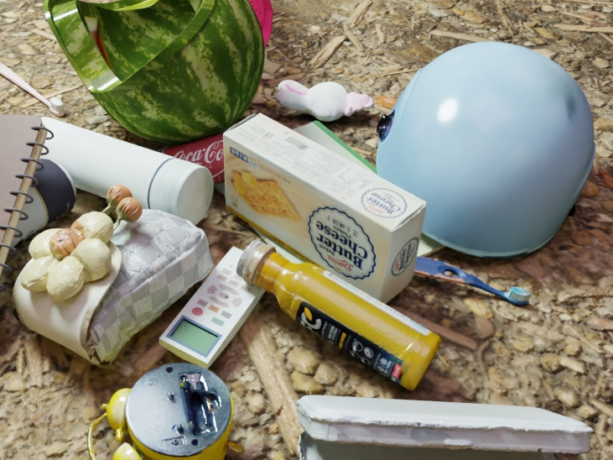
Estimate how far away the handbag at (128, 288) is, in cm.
69.8
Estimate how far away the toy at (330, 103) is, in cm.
99.4
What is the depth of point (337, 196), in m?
0.731
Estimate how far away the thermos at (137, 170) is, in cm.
83.2
